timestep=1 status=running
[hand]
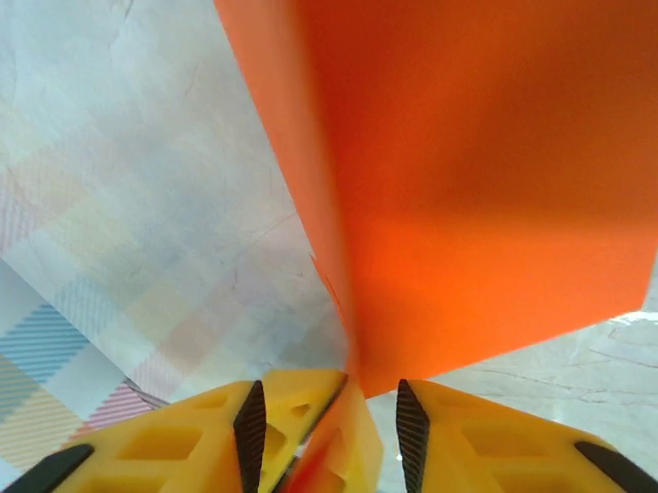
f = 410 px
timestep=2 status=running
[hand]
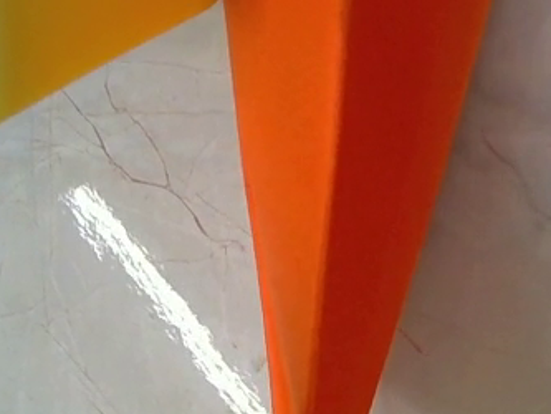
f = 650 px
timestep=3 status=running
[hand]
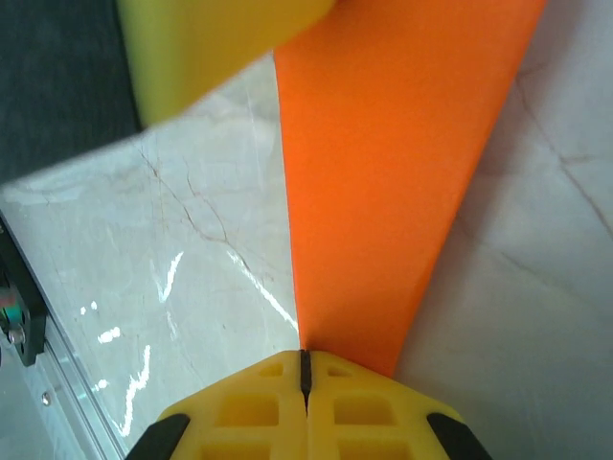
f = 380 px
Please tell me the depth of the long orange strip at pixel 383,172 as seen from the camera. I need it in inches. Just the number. 2.6
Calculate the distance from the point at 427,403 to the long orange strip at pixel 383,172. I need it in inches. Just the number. 1.6
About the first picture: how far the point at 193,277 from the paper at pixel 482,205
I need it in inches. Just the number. 6.7
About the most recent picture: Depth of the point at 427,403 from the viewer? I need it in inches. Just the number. 2.6
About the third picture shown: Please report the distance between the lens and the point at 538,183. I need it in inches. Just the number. 2.3
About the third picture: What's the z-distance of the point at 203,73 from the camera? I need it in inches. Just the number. 1.7
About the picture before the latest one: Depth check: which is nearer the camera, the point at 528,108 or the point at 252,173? point at 528,108
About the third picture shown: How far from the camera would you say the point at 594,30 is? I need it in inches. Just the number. 2.0
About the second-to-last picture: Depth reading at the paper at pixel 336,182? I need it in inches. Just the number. 3.4
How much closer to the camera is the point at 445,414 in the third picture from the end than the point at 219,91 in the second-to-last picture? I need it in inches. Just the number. 1.7
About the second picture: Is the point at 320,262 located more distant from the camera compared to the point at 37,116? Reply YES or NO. NO
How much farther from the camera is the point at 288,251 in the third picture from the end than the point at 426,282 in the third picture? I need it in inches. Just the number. 3.6
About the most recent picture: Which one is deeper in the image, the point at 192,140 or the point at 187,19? point at 192,140
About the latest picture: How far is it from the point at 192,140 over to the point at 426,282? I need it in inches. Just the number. 3.1
